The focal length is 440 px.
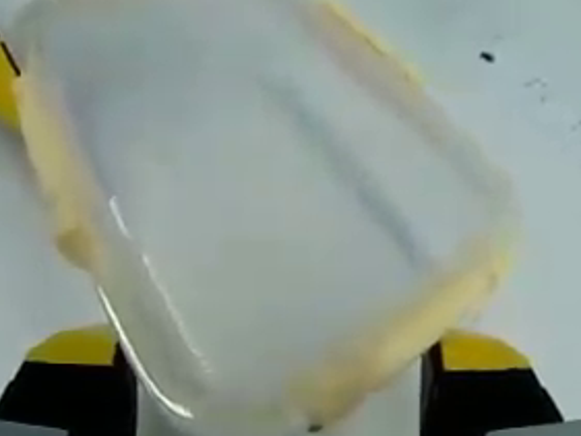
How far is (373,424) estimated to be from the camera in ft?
0.471

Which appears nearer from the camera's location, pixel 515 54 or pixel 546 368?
pixel 546 368

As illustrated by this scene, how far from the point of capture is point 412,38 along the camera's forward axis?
0.858 feet

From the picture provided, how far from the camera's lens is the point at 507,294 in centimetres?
17.3

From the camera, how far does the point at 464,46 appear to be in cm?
26.5

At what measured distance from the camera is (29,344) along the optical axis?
14.1 centimetres

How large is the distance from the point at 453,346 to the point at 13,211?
0.178m

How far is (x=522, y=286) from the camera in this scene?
0.577 ft

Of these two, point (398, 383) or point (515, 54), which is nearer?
point (398, 383)

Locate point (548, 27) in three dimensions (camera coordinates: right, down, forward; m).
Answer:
(0.224, -0.150, 0.301)

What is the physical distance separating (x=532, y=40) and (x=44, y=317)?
1.181 feet

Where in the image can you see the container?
[253,187]

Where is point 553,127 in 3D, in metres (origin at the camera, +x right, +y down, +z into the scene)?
(0.163, -0.049, 0.233)

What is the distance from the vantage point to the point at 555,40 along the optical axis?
0.958 feet

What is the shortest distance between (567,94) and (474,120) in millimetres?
99

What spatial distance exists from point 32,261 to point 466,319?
0.173m

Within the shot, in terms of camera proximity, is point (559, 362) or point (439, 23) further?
point (439, 23)

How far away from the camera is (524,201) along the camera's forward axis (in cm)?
19.9
